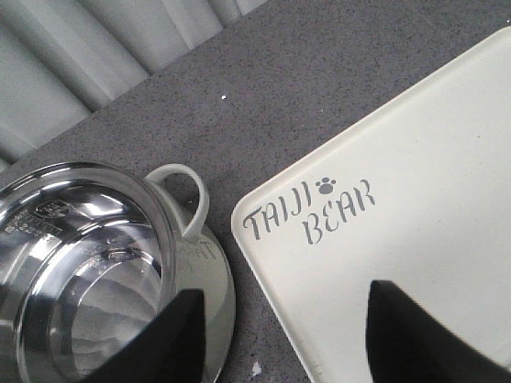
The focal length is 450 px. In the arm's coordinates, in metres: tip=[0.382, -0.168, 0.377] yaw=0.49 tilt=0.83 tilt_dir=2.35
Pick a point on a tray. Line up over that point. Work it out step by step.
Tray: at (449, 196)
Spot straight below the gripper: (379, 368)
Offset right in the picture ≈ 0.077 m
Offset up in the picture ≈ 0.151 m
Picture right, in the arm's axes = (cos(yaw), sin(yaw)) = (cos(0.49), sin(0.49)) = (0.882, 0.471)
Picture up, in the arm's axes = (-sin(yaw), cos(yaw)) = (-0.471, 0.882)
Move = offset right × picture right + offset up × picture up = 0.077 × (0.882, 0.471) + 0.151 × (-0.471, 0.882) = (-0.003, 0.169) m
Goal = tip + move = (0.382, -0.168) + (-0.003, 0.169) = (0.379, 0.001) m
Distance to move = √((-0.003)² + 0.169²) = 0.169 m
Lined up already (within 0.02 m)? 0.169 ≥ 0.02, so no
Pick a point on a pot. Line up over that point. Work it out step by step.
Pot: at (101, 247)
Spot straight below the gripper: (379, 368)
Offset right in the picture ≈ -0.263 m
Offset up in the picture ≈ 0.114 m
Picture right, in the arm's axes = (cos(yaw), sin(yaw)) = (cos(0.49), sin(0.49)) = (0.882, 0.471)
Picture up, in the arm's axes = (-sin(yaw), cos(yaw)) = (-0.471, 0.882)
Move = offset right × picture right + offset up × picture up = -0.263 × (0.882, 0.471) + 0.114 × (-0.471, 0.882) = (-0.286, -0.023) m
Goal = tip + move = (0.382, -0.168) + (-0.286, -0.023) = (0.096, -0.191) m
Distance to move = √((-0.286)² + (-0.023)²) = 0.287 m
Lined up already (within 0.02 m)? 0.287 ≥ 0.02, so no
